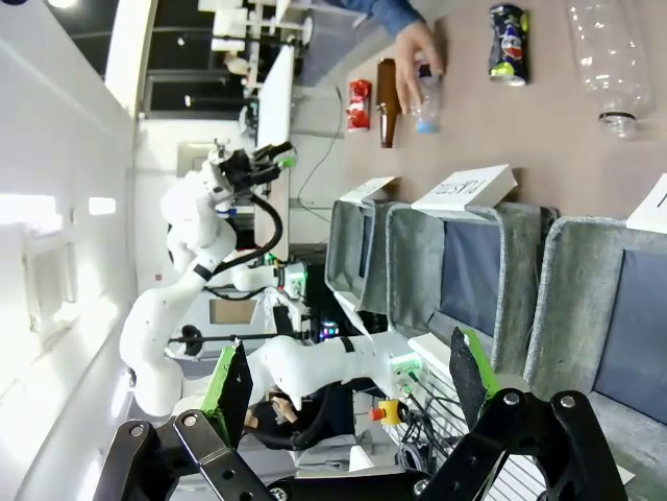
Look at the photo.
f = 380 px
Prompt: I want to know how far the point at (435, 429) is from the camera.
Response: 34.2 inches

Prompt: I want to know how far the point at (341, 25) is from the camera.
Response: 140.7 inches

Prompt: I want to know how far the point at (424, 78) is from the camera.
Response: 25.9 inches

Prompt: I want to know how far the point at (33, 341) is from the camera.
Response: 75.7 inches

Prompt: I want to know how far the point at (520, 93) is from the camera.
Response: 17.5 inches

